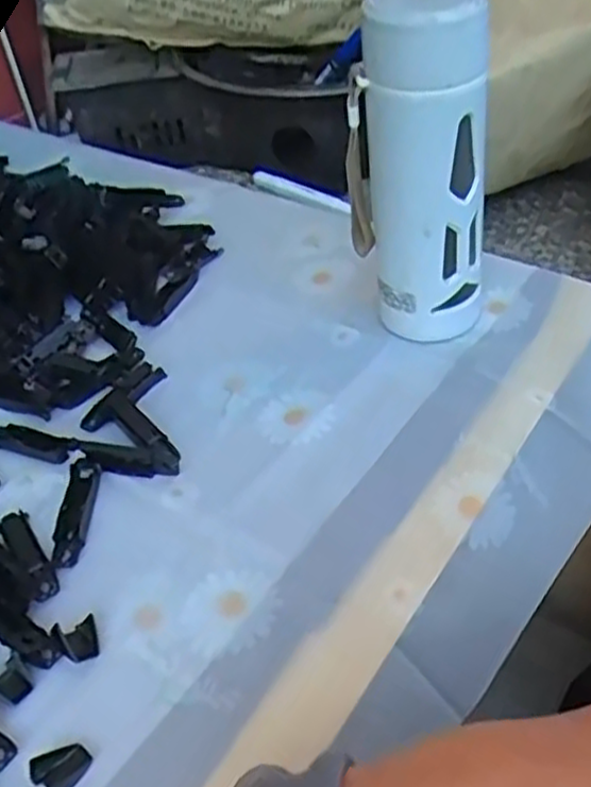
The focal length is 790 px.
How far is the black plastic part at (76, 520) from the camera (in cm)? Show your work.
Edge pixels: (88, 458), (60, 569)
Actual size ≈ 6.5 cm
Apparent size = √((88 − 60)² + (569 − 458)²) = 114 px
Depth = focal length × actual size / apparent size = 790 × 6.5 / 114 = 45.0 cm
